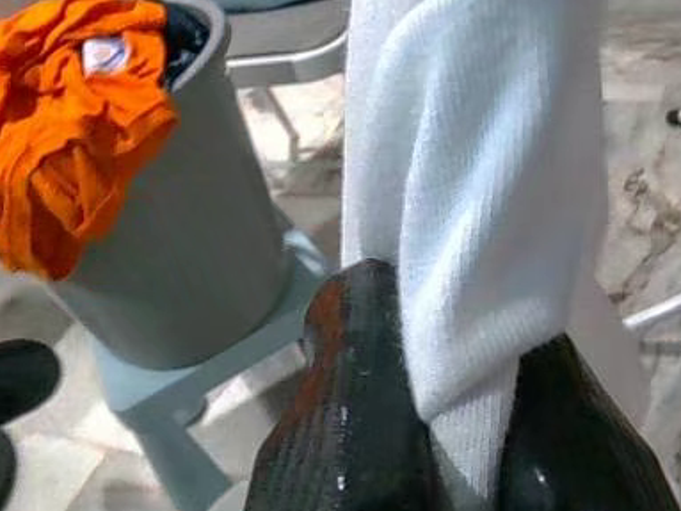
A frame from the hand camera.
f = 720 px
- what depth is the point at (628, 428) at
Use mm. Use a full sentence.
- Along the camera's viewing axis, the point at (628, 428) is 60 mm out.
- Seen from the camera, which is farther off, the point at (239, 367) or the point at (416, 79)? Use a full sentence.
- Between the point at (239, 367) and the point at (416, 79), the object deeper in the scene is the point at (239, 367).
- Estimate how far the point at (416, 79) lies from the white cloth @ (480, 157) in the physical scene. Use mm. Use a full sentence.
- The distance from the white cloth @ (480, 157) to the point at (416, 79) is 10 mm.
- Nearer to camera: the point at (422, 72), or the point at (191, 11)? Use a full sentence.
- Of the point at (422, 72) and the point at (191, 11), the camera is closer to the point at (422, 72).
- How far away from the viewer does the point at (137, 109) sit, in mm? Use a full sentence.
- The point at (137, 109) has a depth from the camera of 572 mm.
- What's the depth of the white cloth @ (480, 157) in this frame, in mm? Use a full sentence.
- The photo places the white cloth @ (480, 157) at a depth of 62 mm.
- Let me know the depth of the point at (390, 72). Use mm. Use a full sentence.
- The point at (390, 72) appears at a camera distance of 68 mm.
